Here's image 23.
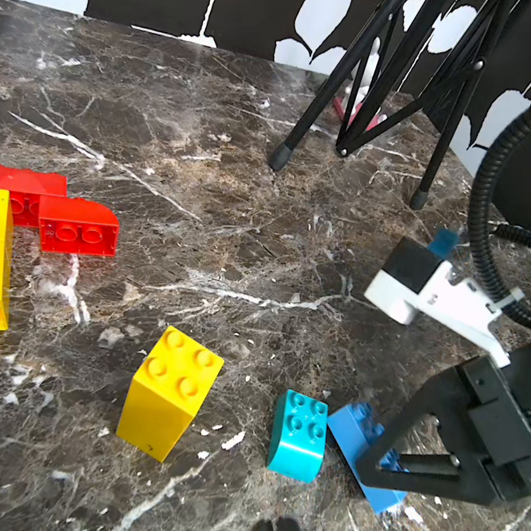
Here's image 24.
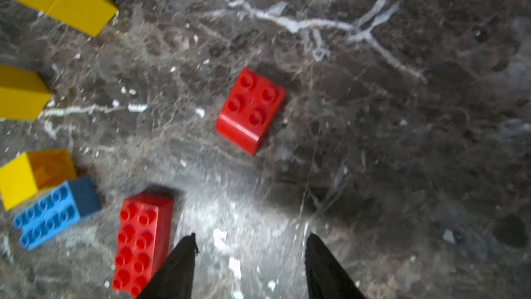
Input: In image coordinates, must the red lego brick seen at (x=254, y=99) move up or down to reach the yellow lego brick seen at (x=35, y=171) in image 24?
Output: down
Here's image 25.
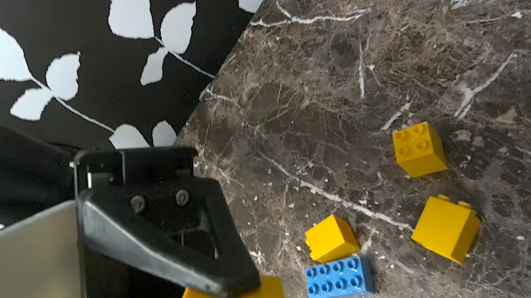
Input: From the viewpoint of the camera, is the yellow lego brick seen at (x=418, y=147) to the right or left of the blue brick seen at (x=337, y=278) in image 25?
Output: right
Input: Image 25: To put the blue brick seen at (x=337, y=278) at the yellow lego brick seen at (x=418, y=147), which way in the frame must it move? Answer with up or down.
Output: up
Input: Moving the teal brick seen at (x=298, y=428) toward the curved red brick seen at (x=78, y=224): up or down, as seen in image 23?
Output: up
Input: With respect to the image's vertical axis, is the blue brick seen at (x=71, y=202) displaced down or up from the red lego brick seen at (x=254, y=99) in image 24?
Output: down
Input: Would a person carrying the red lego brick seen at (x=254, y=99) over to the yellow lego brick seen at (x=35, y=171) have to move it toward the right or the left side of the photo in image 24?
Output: left
